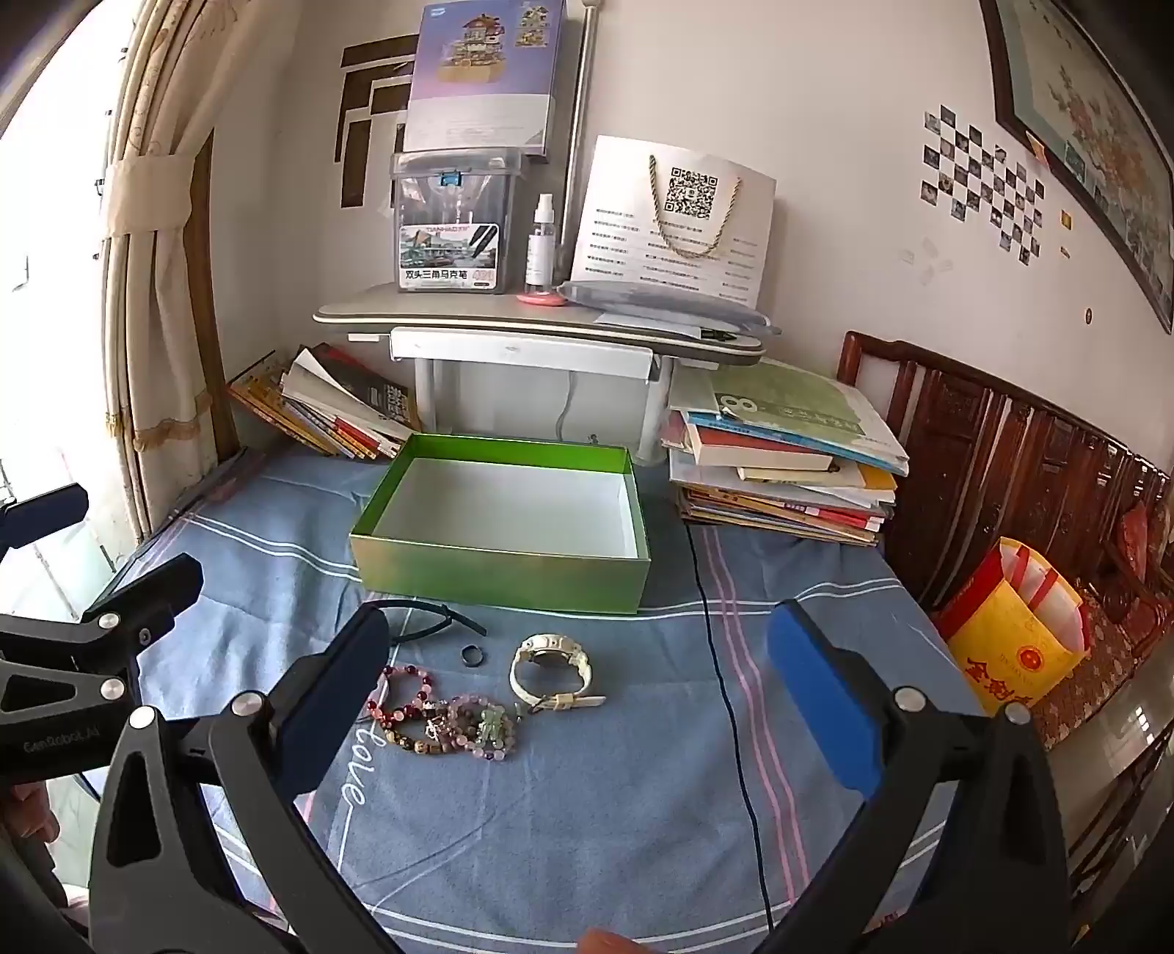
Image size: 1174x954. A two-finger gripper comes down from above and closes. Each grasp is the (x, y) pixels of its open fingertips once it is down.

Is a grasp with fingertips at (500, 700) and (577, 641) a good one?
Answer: Yes

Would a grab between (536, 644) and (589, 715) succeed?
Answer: Yes

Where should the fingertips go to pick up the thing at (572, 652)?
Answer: [[501, 677], [598, 677]]

